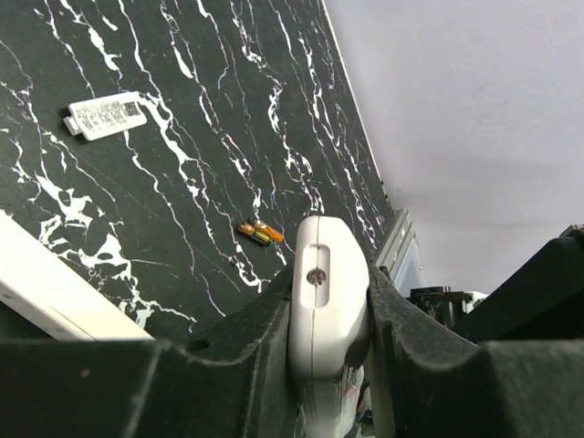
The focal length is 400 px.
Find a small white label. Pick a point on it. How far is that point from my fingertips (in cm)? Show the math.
Where the fingertips would meet: pixel (333, 270), depth ≈ 14.9 cm
Small white label: pixel (103, 116), depth ≈ 25.9 cm
Forward = object depth - fingertip depth = 25.9 - 14.9 = 11.0 cm
Right of the fingertips ≈ -15.4 cm
Down from the fingertips ≈ -8.8 cm
Distance = √(forward² + right² + down²) = √(11.0² + (-15.4)² + (-8.8)²) = 20.9 cm
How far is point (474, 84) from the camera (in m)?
0.64
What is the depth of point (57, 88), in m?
0.24
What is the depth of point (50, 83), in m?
0.24
